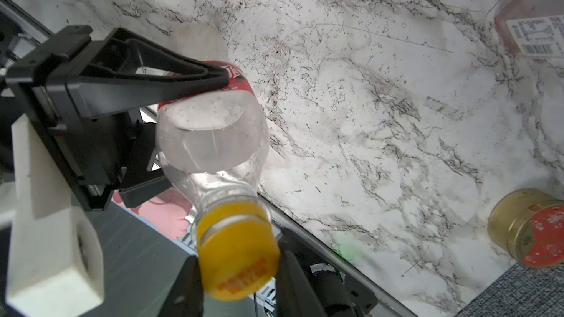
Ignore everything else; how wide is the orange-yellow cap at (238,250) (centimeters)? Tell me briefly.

Probably around 2.6cm.

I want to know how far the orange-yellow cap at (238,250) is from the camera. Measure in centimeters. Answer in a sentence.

That's 8.0cm.

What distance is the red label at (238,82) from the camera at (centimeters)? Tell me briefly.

Roughly 16.1cm from the viewpoint.

